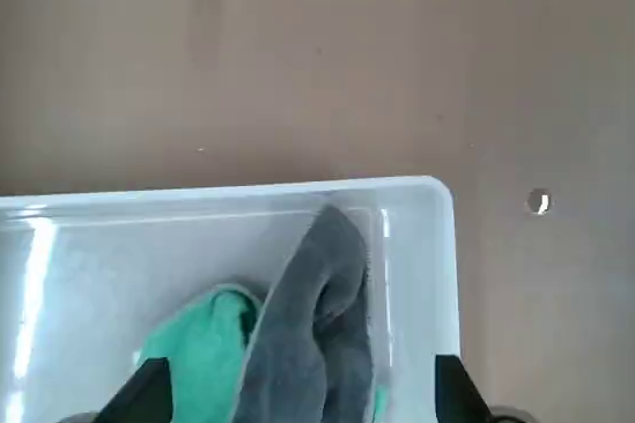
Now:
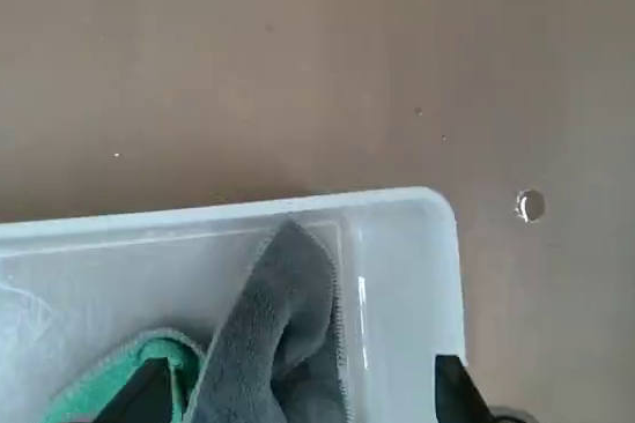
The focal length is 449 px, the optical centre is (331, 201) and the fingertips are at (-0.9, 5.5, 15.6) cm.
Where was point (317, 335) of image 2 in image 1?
[350, 295]
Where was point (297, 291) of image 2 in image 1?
[335, 258]
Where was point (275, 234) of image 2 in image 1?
[319, 213]
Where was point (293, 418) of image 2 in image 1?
[329, 359]
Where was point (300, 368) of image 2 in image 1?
[335, 321]
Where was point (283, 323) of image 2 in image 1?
[323, 281]
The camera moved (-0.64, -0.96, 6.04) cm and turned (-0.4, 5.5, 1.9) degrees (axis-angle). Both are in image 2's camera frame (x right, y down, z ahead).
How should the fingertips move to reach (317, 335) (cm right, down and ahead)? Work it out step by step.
In image 1: (350, 295)
Lens distortion: small
Corrected for the turn = (350, 295) rotated by (0.4, -5.5, -1.9) degrees = (310, 292)
Parallax in y = 292 − 335 = -43 px
Pixels from centre = 292 − 201 = 91 px
Depth = (focal length × move down − pixels from centre × move ahead) ÷ parallax = (449 × (-0.96) − 91 × 6.04) ÷ (-43) = (-431.04 − 549.64) ÷ (-43) = -980.68 ÷ (-43) = 22.8 cm
Right of the camera = (x − centre x) × depth ÷ focal length = (317 − 331) × 22.8 ÷ 449 = -0.7 cm
Down from the camera = (y − centre y) × depth ÷ focal length = (335 − 201) × 22.8 ÷ 449 = 6.8 cm
From the fingertips = (right, down, depth) − fingertips = (-0.7, 6.8, 22.8) − (-0.9, 5.5, 15.6) = (0.2, 1.3, 7.2) cm
If I closed now, would that point be between the fingertips? no
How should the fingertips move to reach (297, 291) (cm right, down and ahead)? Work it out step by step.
In image 1: (335, 258)
Lens distortion: small
Corrected for the turn = (335, 258) rotated by (0.4, -5.5, -1.9) degrees = (294, 256)
Parallax in y = 256 − 291 = -35 px
Pixels from centre = 256 − 201 = 55 px
Depth = (focal length × move down − pixels from centre × move ahead) ÷ parallax = (449 × (-0.96) − 55 × 6.04) ÷ (-35) = (-431.04 − 332.2) ÷ (-35) = -763.24 ÷ (-35) = 21.8 cm
Right of the camera = (x − centre x) × depth ÷ focal length = (297 − 331) × 21.8 ÷ 449 = -1.7 cm
Down from the camera = (y − centre y) × depth ÷ focal length = (291 − 201) × 21.8 ÷ 449 = 4.4 cm
From the fingertips = (right, down, depth) − fingertips = (-1.7, 4.4, 21.8) − (-0.9, 5.5, 15.6) = (-0.8, -1.1, 6.2) cm
If I closed now, would that point be between the fingertips? no
